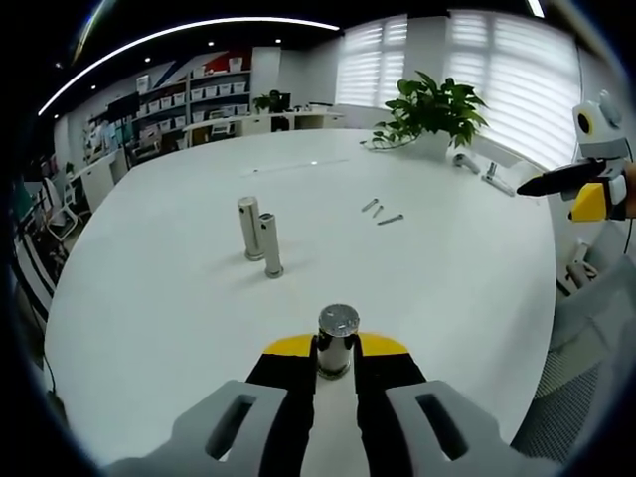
Depth of point column 513, row 240 from the viewer? -> about 296 millimeters
Find the depth of point column 270, row 180. -> about 390 millimeters
I need to know: is point column 444, row 90 over 1200 millimeters from the camera? (Y/N) -> N
